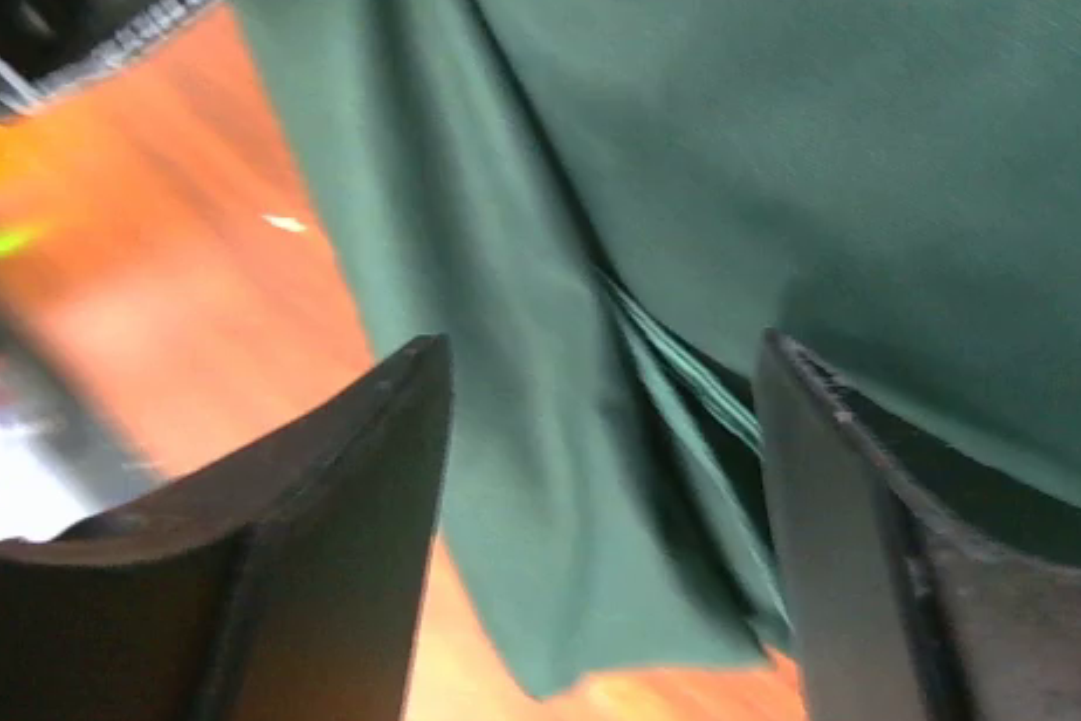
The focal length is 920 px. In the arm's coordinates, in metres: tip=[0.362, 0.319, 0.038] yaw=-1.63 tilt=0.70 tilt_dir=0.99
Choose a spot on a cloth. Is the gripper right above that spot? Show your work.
Cloth: at (873, 10)
Spot straight below the gripper: (668, 294)
Error right in the picture ≈ 0.029 m
Error up in the picture ≈ 0.057 m
Picture right, in the arm's axes = (cos(yaw), sin(yaw)) = (cos(-1.63), sin(-1.63)) = (-0.059, -0.998)
Picture up, in the arm's axes = (-sin(yaw), cos(yaw)) = (0.998, -0.059)
Move = error right * picture right + error up * picture up = 0.029 * (-0.059, -0.998) + 0.057 * (0.998, -0.059) = (0.055, -0.032) m
New position = tip + move = (0.362, 0.319) + (0.055, -0.032) = (0.417, 0.287) m
Length of the move = sqrt(0.055^2 + (-0.032)^2) = 0.064 m
Lined up (within 0.02 m)? 0.064 >= 0.02, so no
